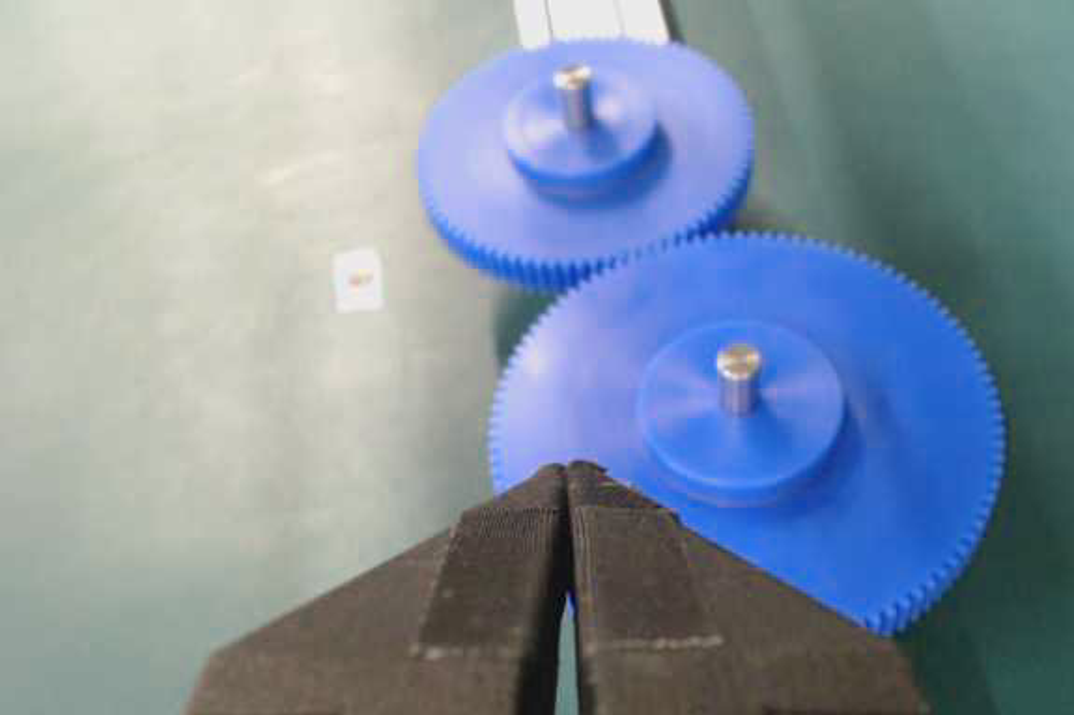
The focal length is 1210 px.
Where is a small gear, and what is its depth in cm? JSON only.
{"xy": [574, 157], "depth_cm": 41.8}
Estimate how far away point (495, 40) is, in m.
0.56
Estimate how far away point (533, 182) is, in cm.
42.4
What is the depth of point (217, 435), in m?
0.45
